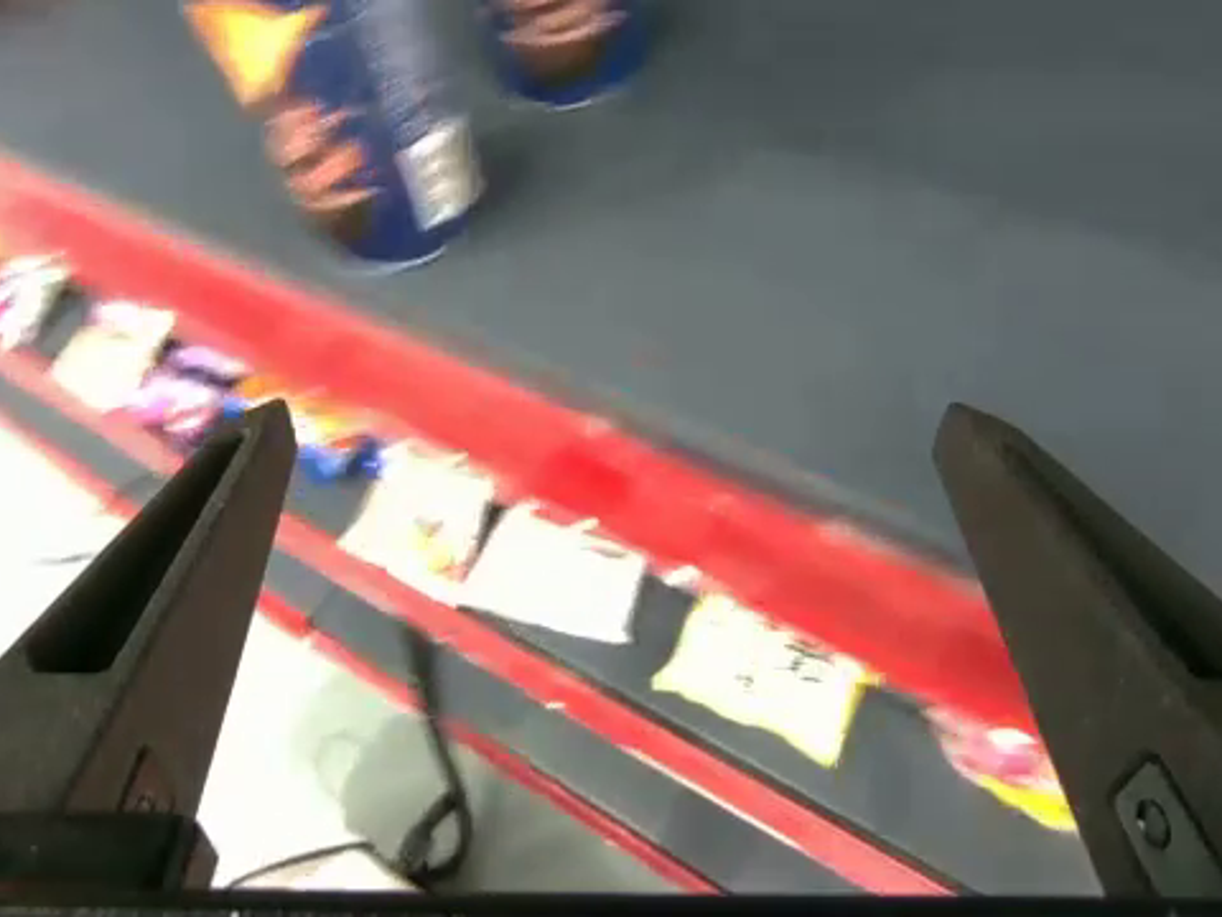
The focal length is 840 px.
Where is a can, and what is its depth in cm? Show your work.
Pixel: (563, 42)
Opposite edges: (492, 53), (642, 53)
Apparent size = 642 - 492 = 150 px
Actual size ≈ 6.1 cm
Depth = focal length × actual size / apparent size = 840 × 6.1 / 150 = 34.2 cm
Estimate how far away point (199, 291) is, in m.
0.36
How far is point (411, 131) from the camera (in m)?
0.27
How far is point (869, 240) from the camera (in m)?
0.29
